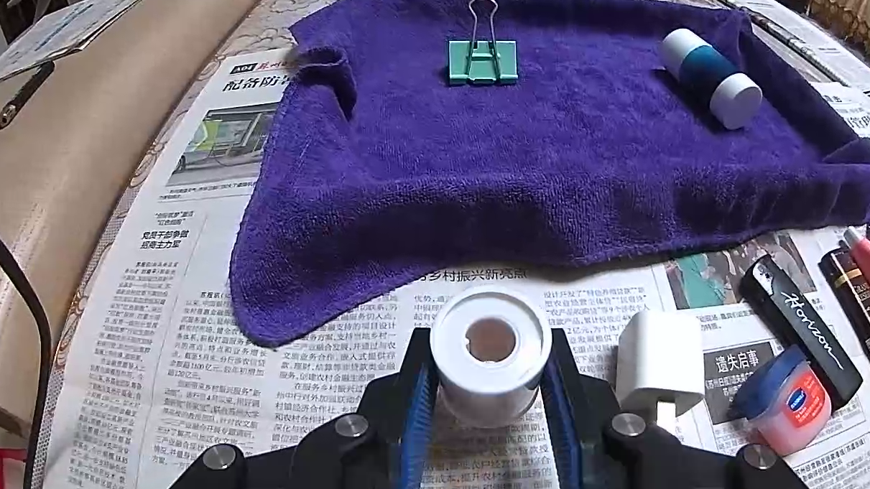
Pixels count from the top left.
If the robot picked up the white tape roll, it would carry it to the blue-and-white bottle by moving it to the right in the frame.
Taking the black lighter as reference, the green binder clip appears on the left side in the photo.
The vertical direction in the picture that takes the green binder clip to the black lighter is down.
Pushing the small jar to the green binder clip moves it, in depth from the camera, farther
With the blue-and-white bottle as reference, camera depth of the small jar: closer.
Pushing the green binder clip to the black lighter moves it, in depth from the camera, closer
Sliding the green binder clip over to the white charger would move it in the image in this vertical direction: down.
